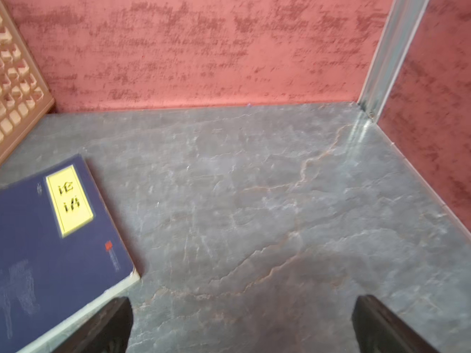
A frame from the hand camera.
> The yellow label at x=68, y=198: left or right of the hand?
left
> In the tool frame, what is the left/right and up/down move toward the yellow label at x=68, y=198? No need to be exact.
19 centimetres to the left, 5 centimetres down
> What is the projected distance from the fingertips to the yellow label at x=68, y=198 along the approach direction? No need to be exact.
16 centimetres
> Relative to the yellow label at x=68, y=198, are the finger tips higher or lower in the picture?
lower
